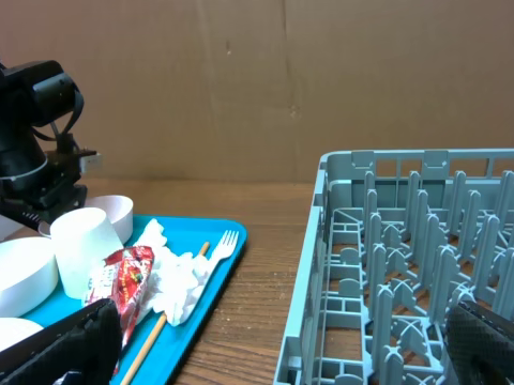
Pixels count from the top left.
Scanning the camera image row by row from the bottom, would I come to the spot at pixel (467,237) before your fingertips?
No.

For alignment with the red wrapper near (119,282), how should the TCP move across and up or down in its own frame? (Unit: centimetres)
The alignment correction needed for the red wrapper near (119,282) in the end effector's frame is 16.8 cm left and 15.8 cm down.

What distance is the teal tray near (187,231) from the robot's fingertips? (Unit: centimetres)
Measured from the fingertips, the teal tray near (187,231) is 43.3 cm away.

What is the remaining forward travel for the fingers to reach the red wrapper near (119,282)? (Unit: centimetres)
Only counting the approach direction, the red wrapper near (119,282) is forward of the fingertip plane by 20.6 cm.

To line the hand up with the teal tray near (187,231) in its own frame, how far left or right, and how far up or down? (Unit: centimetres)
To line the gripper up with the teal tray near (187,231) in its own frame, it should move 14.2 cm left and 19.1 cm down.

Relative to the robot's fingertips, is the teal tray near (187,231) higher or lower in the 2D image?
The teal tray near (187,231) is higher in the 2D image.

